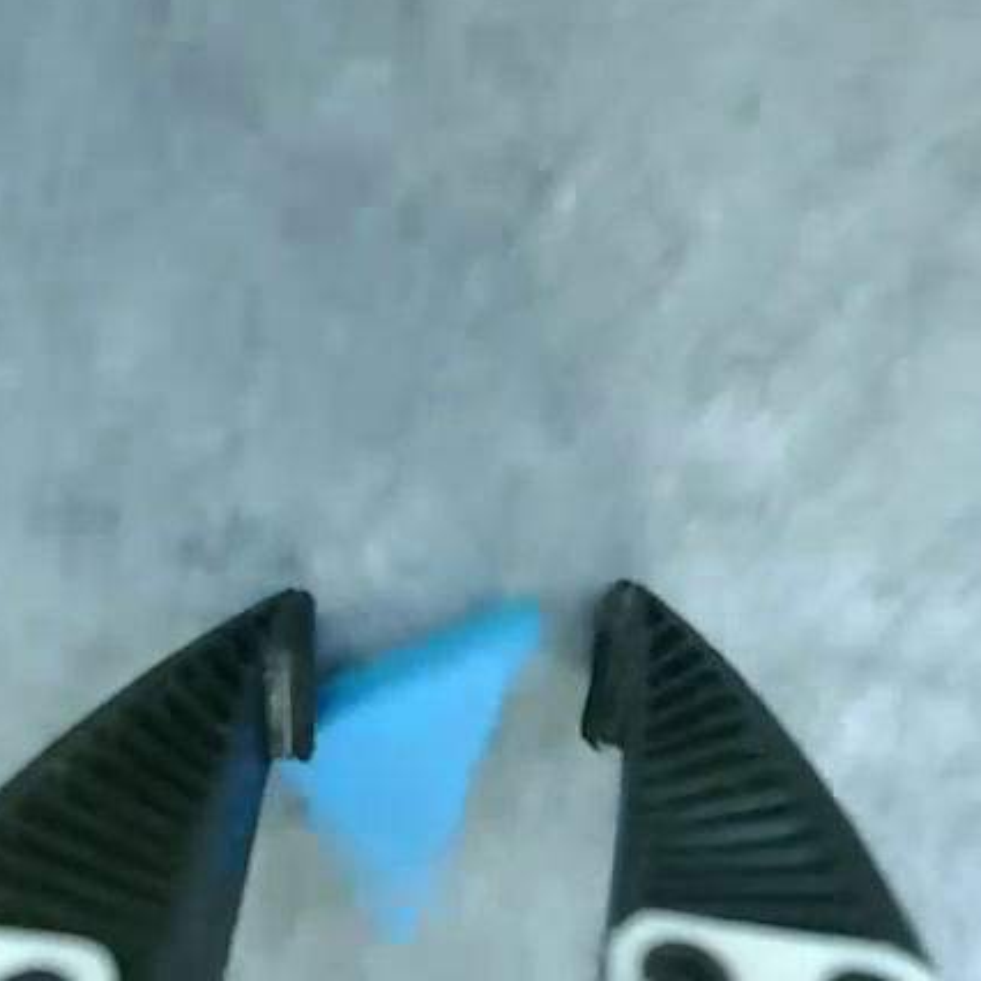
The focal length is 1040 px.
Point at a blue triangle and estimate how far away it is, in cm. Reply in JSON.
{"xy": [408, 721], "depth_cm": 12.1}
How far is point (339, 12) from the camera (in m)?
0.098
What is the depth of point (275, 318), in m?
0.109
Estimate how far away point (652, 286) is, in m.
0.108
